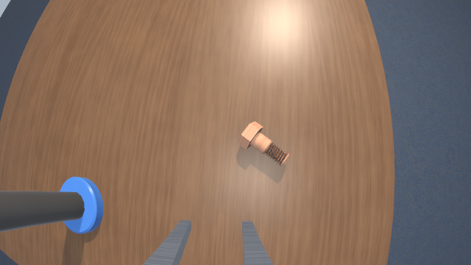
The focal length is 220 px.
Does the end effector need a leftward or rightward shift to align with the bolt seen at <261, 143>?

right

What side-to-side motion aligns the claw with pixel <215, 19>? (Unit: centimetres)

2.5 to the left

With 50 centimetres more along my pointing direction, would I still be short of pixel <215, 19>? (Y/N)

N

from the fingertips, is pixel <91, 59> under 80 centimetres away
(Y/N)

Y

To center the gripper on pixel <90, 88>, go left or right?

left

remaining fingertip advance to the bolt seen at <261, 143>? (Unit: centimetres) Just the number.

16.3

Homework: in the wrist camera image, how far above or below the gripper axis is the bolt seen at <261, 143>? (Unit: centimetres)

1.7 up

